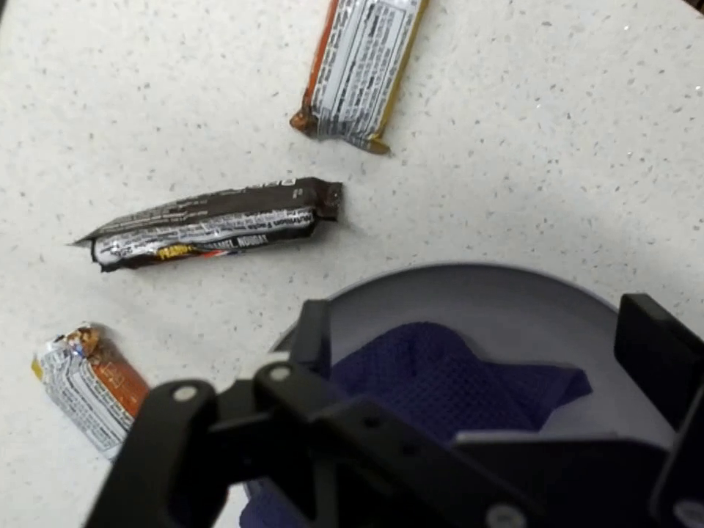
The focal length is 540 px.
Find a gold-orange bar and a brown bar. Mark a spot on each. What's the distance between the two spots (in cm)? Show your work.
Gold-orange bar: at (364, 70), depth ≈ 23.8 cm
Brown bar: at (215, 224), depth ≈ 26.6 cm
Offset in the image plane ≈ 10.0 cm
Depth offset = 26.6 - 23.8 = 2.8 cm
Total distance = √(offset in the image plane² + depth offset²) = √(10.0² + 2.8²) = 10.4 cm
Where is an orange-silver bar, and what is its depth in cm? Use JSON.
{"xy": [93, 391], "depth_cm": 30.2}
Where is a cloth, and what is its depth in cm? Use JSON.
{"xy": [427, 381], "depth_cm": 26.8}
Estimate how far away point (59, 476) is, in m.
0.360
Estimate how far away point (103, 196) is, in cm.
29.0
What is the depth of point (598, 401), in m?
0.317
